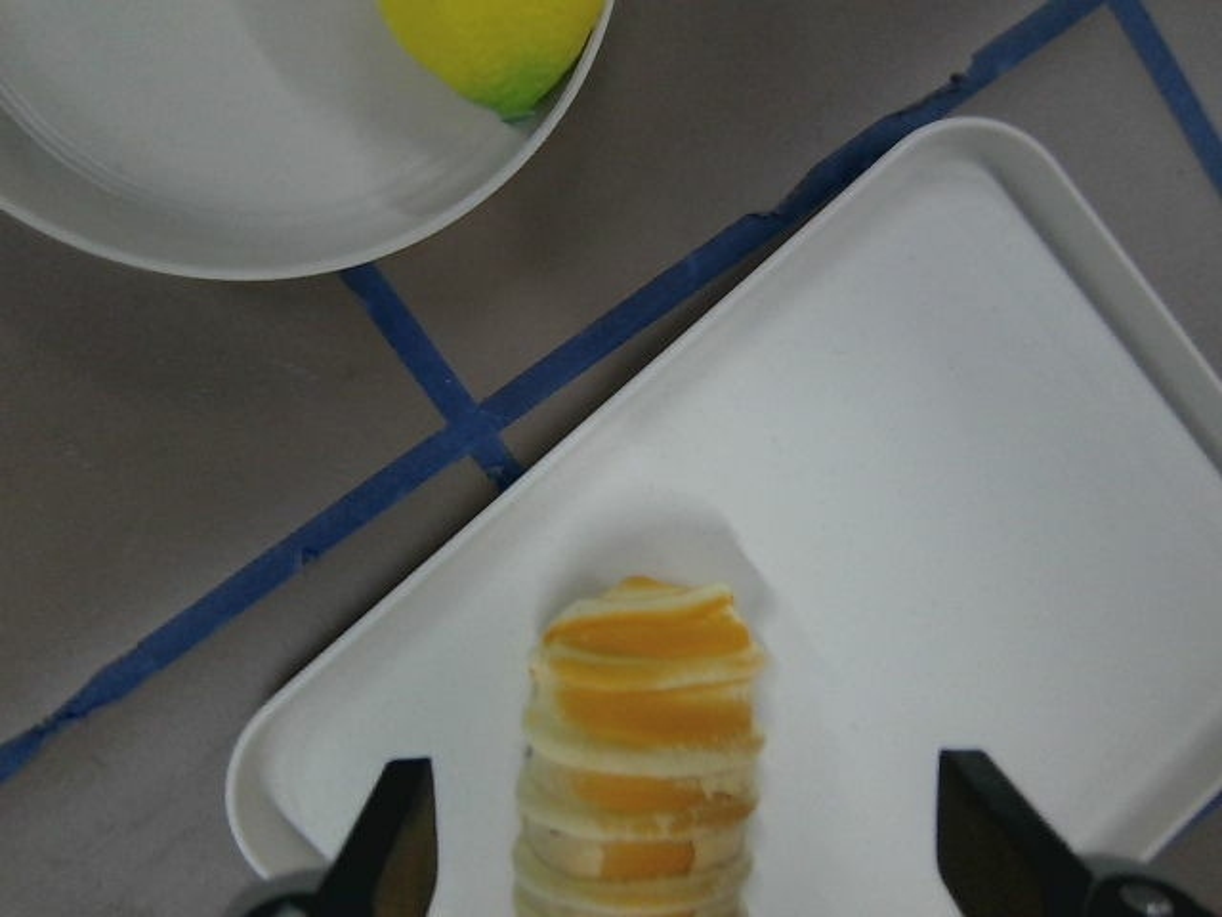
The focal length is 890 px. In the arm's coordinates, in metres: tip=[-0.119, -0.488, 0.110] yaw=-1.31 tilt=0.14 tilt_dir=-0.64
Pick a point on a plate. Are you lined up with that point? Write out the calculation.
Plate: at (936, 440)
Where the gripper would land: (634, 681)
Error right in the picture ≈ 0.098 m
Error up in the picture ≈ 0.058 m
Picture right, in the arm's axes = (cos(yaw), sin(yaw)) = (cos(-1.31), sin(-1.31)) = (0.258, -0.966)
Picture up, in the arm's axes = (-sin(yaw), cos(yaw)) = (0.966, 0.258)
Move = error right * picture right + error up * picture up = 0.098 * (0.258, -0.966) + 0.058 * (0.966, 0.258) = (0.081, -0.080) m
Target = tip + move = (-0.119, -0.488) + (0.081, -0.080) = (-0.038, -0.568) m
Length of the move = sqrt(0.081^2 + (-0.080)^2) = 0.114 m
Lined up (within 0.02 m)? 0.114 >= 0.02, so no
